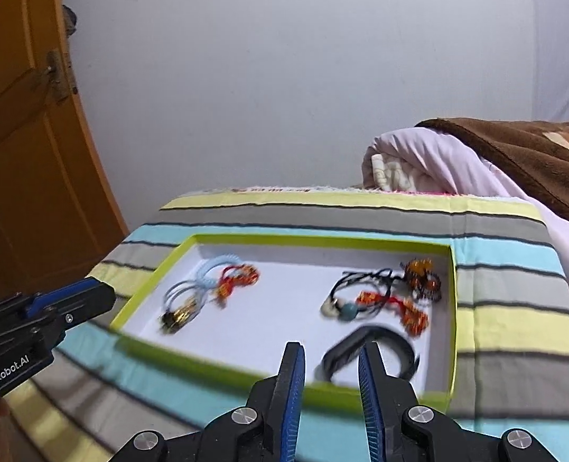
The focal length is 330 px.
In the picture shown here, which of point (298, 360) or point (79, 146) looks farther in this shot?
point (79, 146)

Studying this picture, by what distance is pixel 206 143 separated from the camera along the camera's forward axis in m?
1.310

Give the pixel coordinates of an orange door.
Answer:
(4,129)

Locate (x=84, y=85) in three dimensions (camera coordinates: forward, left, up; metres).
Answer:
(1.098, 0.868, 0.643)

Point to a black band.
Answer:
[341, 351]

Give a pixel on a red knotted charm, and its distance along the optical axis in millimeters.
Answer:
(236, 279), 318 millimeters

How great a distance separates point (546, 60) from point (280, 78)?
1.452m

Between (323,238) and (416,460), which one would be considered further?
(323,238)

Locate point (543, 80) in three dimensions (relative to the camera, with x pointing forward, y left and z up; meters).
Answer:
(1.223, -1.365, 0.906)

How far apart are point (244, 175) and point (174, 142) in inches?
13.46

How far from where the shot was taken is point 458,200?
37.4 centimetres

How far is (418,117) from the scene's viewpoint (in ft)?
4.337

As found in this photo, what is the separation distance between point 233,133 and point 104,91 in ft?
2.007

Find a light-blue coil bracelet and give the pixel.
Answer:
[205, 271]

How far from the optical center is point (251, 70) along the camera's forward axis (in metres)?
1.180

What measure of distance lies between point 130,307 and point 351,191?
1.036ft

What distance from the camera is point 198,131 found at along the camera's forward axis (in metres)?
1.280

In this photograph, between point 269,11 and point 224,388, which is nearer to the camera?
point 224,388

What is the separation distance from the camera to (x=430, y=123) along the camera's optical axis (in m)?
0.660

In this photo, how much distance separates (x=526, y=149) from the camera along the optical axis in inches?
18.81

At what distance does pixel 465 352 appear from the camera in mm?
197
